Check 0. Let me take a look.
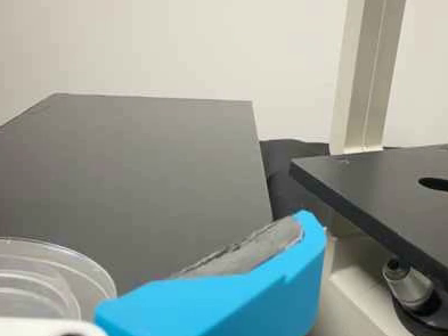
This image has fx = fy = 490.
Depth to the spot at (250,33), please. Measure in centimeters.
113.1
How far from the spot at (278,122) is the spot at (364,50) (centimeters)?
81.3
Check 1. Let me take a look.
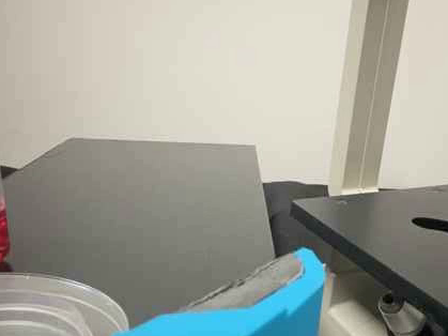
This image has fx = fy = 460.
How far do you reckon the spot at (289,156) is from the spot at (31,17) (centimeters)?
69.8
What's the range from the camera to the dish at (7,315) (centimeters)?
23.1
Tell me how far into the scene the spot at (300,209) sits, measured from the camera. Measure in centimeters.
34.4
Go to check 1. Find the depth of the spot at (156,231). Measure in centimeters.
35.6
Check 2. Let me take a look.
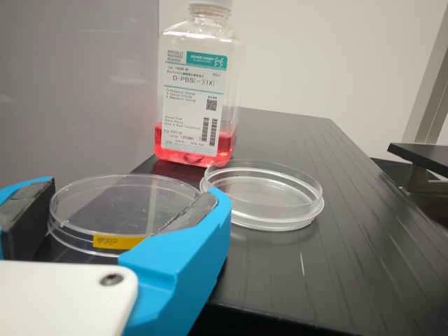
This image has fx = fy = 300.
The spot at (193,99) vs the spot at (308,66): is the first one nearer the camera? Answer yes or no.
Yes.
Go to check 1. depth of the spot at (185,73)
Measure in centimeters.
116.4
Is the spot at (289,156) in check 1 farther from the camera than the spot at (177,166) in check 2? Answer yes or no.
Yes.
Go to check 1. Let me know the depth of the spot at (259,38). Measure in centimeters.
112.6
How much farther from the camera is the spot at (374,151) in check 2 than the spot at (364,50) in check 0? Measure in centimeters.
73.1
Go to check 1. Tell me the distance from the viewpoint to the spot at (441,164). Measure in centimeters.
116.6
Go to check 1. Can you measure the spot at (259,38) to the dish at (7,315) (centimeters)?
98.9
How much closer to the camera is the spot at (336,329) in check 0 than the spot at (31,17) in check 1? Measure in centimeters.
79.0
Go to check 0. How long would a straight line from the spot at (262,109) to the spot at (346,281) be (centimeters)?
84.8
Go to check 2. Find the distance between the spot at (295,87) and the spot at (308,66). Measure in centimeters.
8.4
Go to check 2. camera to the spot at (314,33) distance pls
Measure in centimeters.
107.1
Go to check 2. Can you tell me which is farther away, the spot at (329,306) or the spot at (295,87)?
spot at (295,87)
